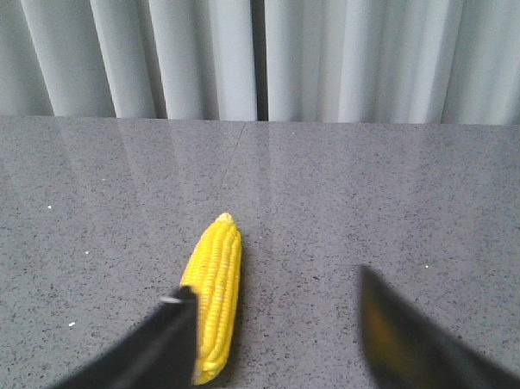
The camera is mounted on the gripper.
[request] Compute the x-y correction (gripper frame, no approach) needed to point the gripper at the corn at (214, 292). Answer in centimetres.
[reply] Left 4.9 cm, down 10.9 cm
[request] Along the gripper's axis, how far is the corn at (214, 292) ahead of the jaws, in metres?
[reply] 0.176 m
